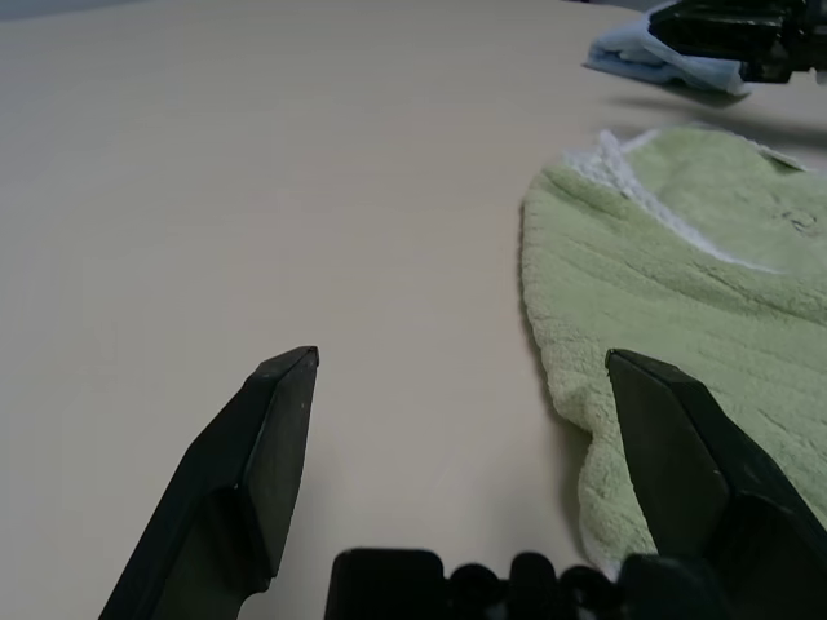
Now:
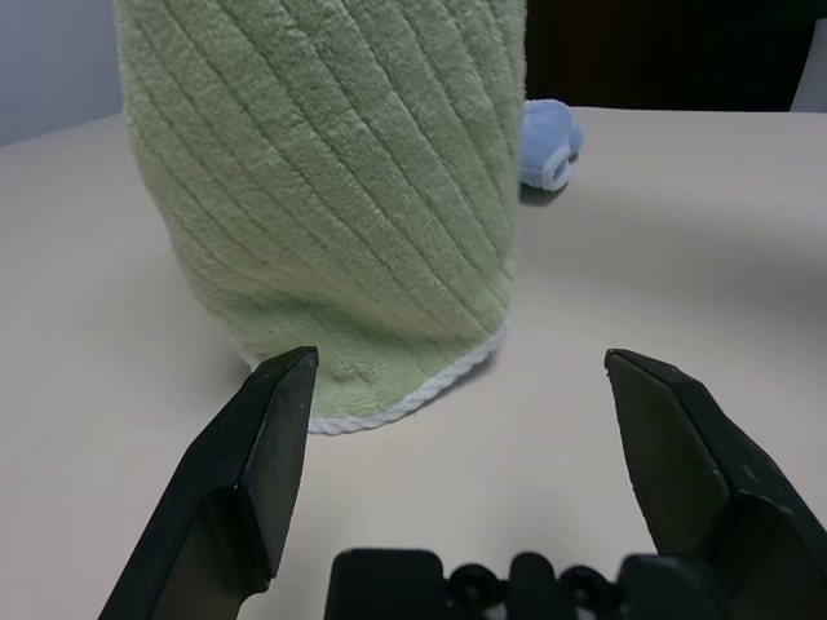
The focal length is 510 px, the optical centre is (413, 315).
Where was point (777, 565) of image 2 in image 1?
on the gripper
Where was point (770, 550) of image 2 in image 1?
on the gripper
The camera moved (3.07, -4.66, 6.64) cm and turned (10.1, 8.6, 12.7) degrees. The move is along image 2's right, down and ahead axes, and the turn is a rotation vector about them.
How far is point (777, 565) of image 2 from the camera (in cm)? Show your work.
Match in image 1: it moves with the camera, so can't triangulate
Depth by eye: about 6.7 cm
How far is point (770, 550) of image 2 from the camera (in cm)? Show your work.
Match in image 1: it moves with the camera, so can't triangulate
Depth by eye: about 6.8 cm
